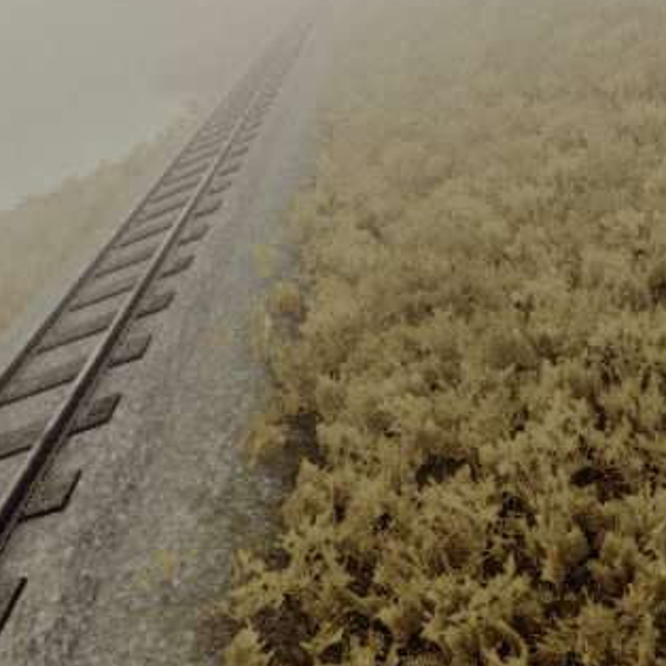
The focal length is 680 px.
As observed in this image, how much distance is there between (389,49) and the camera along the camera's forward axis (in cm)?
2163

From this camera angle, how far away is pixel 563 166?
8.30 metres

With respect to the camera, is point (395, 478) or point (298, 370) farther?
point (298, 370)

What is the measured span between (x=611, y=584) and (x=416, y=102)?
1255 cm

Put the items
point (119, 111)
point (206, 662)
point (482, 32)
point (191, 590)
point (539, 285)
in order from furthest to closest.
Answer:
point (119, 111)
point (482, 32)
point (539, 285)
point (191, 590)
point (206, 662)

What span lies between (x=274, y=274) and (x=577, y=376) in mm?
4674

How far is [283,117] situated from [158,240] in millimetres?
7157

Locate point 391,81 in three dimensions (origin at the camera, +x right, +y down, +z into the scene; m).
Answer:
(1.35, -5.68, 16.51)

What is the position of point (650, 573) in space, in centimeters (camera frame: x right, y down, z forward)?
(173, 133, 357)

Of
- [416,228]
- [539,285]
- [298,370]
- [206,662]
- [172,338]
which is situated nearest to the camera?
[206,662]

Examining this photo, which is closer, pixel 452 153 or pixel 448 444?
pixel 448 444

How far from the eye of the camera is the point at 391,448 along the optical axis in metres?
5.21

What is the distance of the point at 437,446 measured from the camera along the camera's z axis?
5.29 meters

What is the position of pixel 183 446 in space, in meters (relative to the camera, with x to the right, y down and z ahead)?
(-1.34, 1.04, 5.98)

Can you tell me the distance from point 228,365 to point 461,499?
11.5 ft

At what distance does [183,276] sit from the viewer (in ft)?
31.5

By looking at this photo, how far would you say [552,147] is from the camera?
9276 millimetres

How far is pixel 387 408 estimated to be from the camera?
5.61 metres

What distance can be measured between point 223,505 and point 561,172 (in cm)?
604

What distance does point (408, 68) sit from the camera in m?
17.1

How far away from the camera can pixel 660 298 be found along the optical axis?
6131 millimetres

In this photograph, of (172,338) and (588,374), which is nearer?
(588,374)
